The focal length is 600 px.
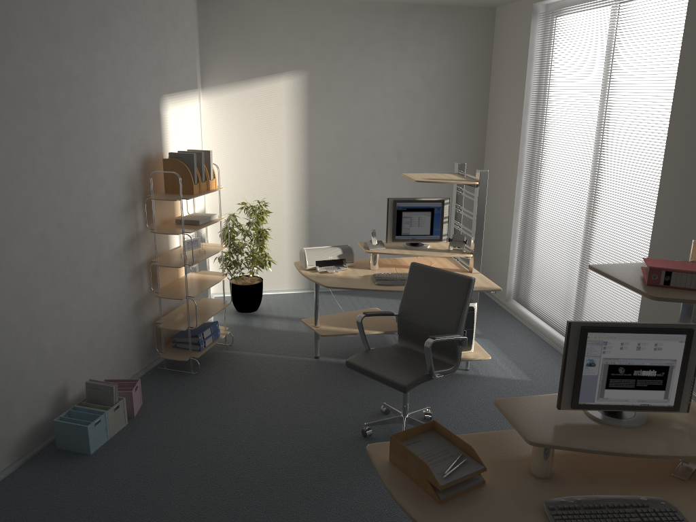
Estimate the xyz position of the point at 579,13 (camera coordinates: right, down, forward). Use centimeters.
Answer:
(195, -209, 509)

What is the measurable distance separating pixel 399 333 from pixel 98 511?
2067mm

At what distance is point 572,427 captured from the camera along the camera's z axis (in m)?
2.37

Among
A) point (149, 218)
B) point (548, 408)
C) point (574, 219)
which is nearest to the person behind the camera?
point (548, 408)

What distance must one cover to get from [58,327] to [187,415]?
102 centimetres

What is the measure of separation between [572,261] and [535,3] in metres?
2.36

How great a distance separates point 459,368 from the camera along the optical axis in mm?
4873

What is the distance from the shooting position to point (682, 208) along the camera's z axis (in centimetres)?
376

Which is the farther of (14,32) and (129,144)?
(129,144)

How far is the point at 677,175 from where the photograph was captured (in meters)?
3.79

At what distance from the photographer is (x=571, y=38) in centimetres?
522

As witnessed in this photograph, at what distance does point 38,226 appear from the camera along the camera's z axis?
3539 mm

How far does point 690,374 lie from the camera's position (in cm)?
235

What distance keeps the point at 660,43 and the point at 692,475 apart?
3.06 m

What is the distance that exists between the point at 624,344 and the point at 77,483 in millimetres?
2946

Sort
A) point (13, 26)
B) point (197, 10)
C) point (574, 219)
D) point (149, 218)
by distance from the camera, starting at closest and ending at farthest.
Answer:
point (13, 26) < point (149, 218) < point (574, 219) < point (197, 10)

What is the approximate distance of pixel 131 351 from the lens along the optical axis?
4543 millimetres

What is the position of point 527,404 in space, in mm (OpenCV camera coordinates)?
(757, 603, 2539)

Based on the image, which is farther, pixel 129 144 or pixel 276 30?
pixel 276 30

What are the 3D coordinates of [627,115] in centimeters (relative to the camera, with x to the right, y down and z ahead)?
(201, -105, 435)

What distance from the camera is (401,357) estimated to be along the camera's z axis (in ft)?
12.5

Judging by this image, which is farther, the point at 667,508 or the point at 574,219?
the point at 574,219

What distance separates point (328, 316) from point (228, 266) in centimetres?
126
